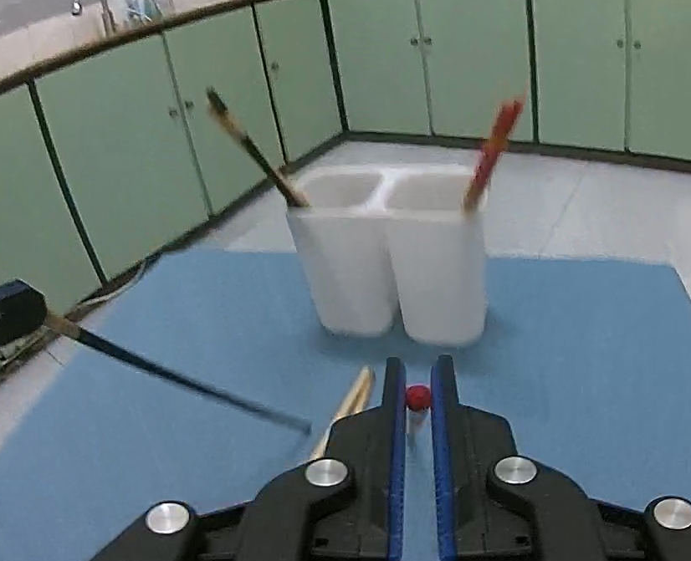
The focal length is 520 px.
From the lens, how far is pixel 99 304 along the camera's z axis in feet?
5.011

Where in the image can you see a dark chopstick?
(183, 382)

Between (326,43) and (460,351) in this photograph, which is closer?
(460,351)

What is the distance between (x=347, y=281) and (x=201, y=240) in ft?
4.895

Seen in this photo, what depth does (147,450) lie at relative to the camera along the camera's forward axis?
14.29 inches

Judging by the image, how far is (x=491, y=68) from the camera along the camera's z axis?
177.7 centimetres

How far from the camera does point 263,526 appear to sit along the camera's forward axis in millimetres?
67

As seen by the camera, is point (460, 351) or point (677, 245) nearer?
point (460, 351)

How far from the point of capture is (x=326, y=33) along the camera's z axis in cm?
209.6

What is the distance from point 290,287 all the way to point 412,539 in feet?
0.974

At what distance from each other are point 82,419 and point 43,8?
71.98 inches

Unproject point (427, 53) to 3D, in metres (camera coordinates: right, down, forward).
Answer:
(0.311, -0.911, 1.898)

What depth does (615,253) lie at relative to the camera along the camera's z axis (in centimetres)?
124.7

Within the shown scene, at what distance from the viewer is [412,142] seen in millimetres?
2193

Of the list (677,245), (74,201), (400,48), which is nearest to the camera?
(677,245)

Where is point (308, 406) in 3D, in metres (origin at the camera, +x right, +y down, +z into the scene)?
(-0.029, 0.094, 0.375)

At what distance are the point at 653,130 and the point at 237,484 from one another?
1796mm

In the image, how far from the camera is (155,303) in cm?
53.6
